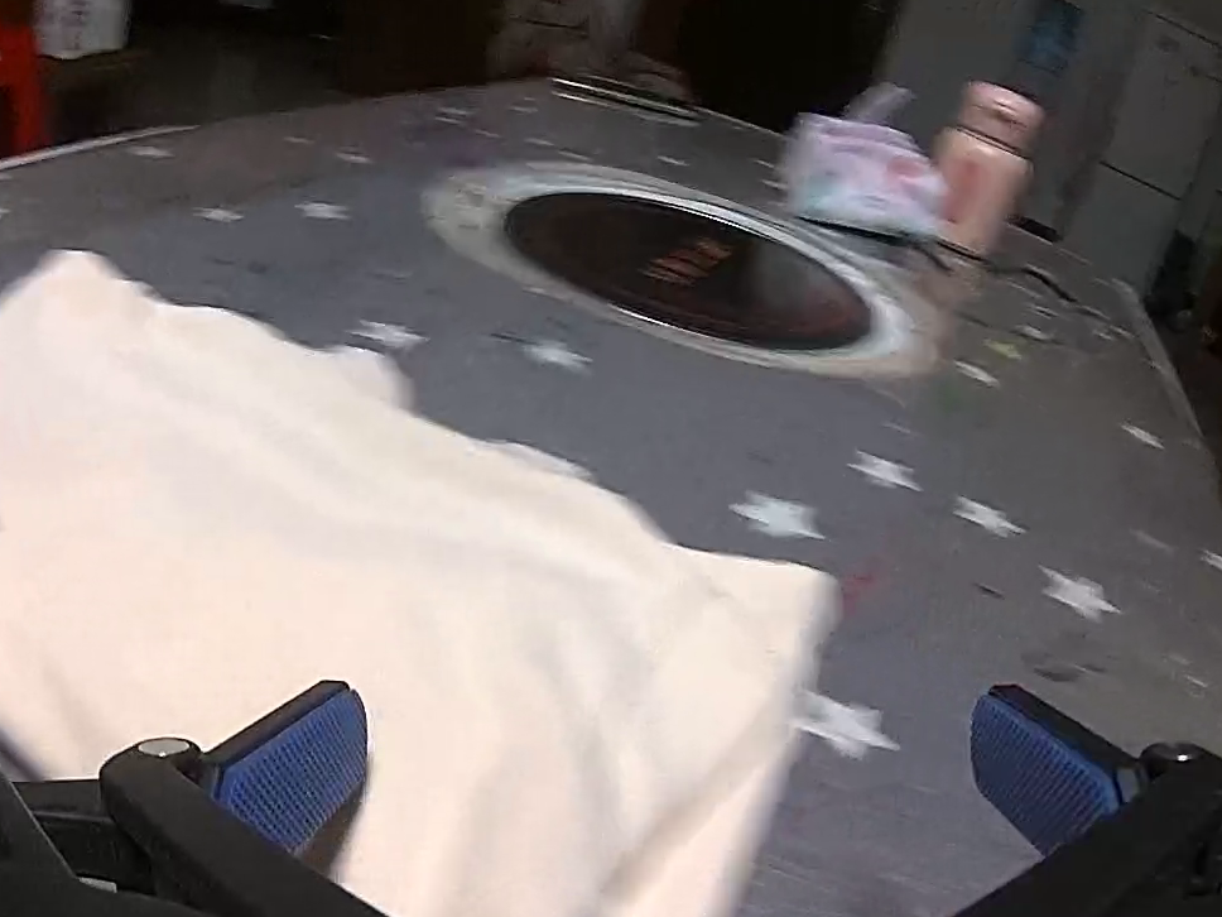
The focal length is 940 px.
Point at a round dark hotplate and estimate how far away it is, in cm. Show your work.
Position in the image: (670, 264)
Endpoints: (508, 213), (871, 326)
Apparent span = √((871 - 508)² + (326 - 213)²) = 380 px
Physical span ≈ 22.5 cm
Distance = focal length × physical span / apparent span = 940 × 22.5 / 380 = 55.7 cm
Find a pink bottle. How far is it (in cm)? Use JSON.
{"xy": [980, 157], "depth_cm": 74.4}
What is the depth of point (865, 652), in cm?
26.7
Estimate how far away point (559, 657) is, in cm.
19.6
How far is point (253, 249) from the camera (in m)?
0.392
